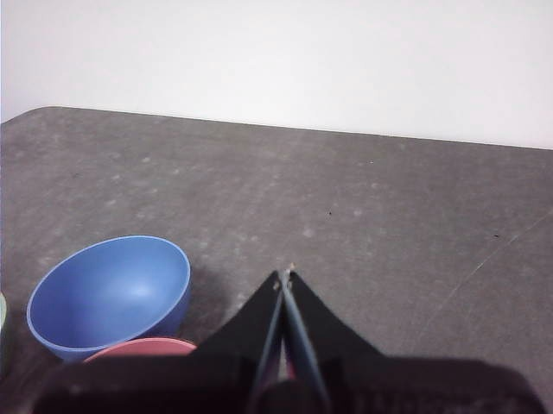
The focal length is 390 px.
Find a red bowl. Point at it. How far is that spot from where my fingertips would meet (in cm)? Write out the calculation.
Where the fingertips would meet: at (283, 280), depth ~ 13.4 cm
Red bowl: at (144, 345), depth ~ 32.1 cm
Forward = object depth - fingertip depth = 32.1 - 13.4 = 18.7 cm
Right of the fingertips ~ -11.4 cm
Down from the fingertips ~ 8.9 cm
Total distance = sqrt(forward**2 + right**2 + down**2) = sqrt(18.7**2 + (-11.4)**2 + 8.9**2) = 23.6 cm
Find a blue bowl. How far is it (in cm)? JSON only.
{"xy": [119, 291], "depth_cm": 43.4}
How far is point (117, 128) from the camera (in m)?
0.84
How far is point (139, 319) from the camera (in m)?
0.41
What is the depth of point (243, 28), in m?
0.75
